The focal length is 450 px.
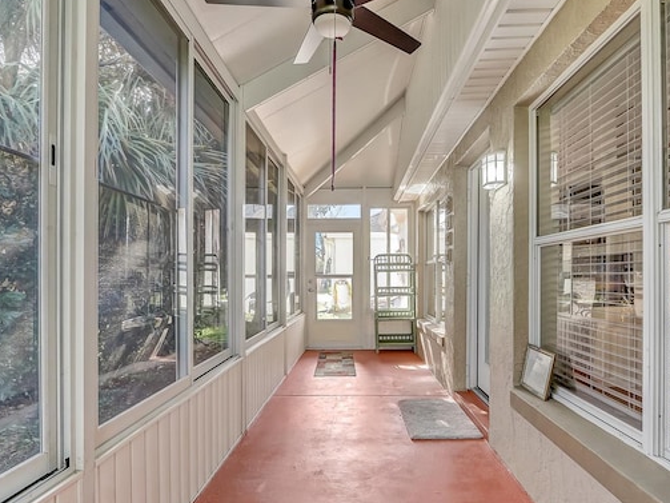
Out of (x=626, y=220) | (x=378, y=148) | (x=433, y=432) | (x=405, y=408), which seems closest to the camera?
(x=626, y=220)

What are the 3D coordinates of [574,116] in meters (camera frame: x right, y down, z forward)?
(1.22, -0.68, 2.26)

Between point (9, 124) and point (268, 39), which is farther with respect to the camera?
point (268, 39)

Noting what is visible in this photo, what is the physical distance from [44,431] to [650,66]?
2.39 meters

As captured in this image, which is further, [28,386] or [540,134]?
[540,134]

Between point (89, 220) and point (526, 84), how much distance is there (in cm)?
222

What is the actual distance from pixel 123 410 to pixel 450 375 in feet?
11.0

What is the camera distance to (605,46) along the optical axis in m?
1.91

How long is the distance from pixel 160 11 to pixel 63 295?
4.85ft

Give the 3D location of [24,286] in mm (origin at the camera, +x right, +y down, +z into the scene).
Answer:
(-911, 103, 1334)

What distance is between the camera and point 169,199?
2.31 m

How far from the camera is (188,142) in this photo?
97.0 inches

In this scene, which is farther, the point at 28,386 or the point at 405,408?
the point at 405,408

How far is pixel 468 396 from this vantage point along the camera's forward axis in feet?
13.6

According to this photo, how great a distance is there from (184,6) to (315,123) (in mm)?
2667

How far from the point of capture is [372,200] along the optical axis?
24.1 feet

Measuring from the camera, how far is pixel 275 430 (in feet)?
11.4

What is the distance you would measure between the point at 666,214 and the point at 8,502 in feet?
7.24

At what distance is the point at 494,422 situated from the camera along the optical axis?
299cm

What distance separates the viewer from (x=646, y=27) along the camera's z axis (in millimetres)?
1624

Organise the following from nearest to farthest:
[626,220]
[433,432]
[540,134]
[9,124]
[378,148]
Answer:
[9,124]
[626,220]
[540,134]
[433,432]
[378,148]

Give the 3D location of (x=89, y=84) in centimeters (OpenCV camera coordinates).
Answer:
(-80, -55, 150)

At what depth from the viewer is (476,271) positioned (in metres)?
4.35
